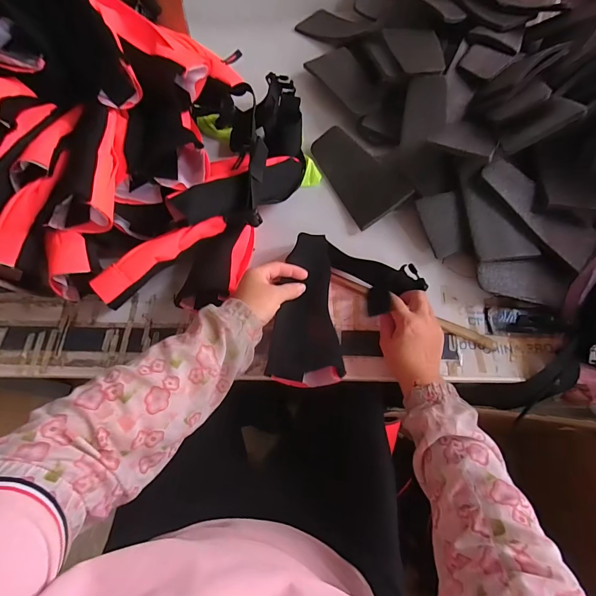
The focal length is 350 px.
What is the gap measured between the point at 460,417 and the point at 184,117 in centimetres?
60.5

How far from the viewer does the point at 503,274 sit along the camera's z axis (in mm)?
524

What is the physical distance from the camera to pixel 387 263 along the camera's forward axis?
56.2 cm

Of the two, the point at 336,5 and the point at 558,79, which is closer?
the point at 558,79

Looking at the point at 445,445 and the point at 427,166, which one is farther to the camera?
the point at 427,166

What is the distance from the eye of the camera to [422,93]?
2.015 feet

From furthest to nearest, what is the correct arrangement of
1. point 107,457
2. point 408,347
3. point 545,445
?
point 545,445
point 408,347
point 107,457

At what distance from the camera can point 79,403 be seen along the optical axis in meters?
0.305

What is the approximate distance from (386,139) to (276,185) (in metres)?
0.227

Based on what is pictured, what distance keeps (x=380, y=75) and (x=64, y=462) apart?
0.753 metres

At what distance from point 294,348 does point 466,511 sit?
246mm

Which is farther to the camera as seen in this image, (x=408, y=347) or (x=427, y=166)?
(x=427, y=166)

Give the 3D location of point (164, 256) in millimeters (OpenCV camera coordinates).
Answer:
(-194, -60, 504)

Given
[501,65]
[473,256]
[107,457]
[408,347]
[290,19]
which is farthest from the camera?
[290,19]

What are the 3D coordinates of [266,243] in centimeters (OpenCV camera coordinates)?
(-5.4, -9.2, 58.5)

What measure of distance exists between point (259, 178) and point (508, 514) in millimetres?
503

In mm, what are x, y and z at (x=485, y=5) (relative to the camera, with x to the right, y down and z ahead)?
(399, -623, 742)

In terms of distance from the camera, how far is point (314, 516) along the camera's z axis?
694 millimetres

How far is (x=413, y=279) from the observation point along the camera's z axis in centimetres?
51.3

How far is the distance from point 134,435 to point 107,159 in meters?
0.371

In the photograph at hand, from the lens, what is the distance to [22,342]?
1.786ft

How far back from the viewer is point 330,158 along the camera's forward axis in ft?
2.104

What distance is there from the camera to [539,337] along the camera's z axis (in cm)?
50.4
